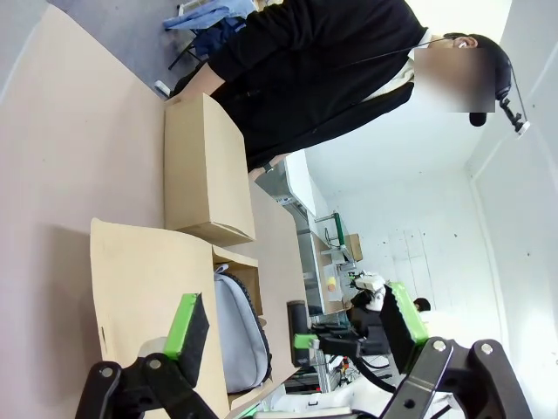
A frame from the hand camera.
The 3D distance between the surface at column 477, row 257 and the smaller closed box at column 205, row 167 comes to 3.80 m.
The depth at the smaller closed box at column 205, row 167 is 0.48 m.
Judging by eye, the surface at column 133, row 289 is 0.29 m from the camera.
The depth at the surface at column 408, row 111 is 2.78 m.
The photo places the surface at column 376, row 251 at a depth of 3.65 m.
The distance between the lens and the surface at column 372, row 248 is 3.67 m.
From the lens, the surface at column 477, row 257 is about 3.27 m away.
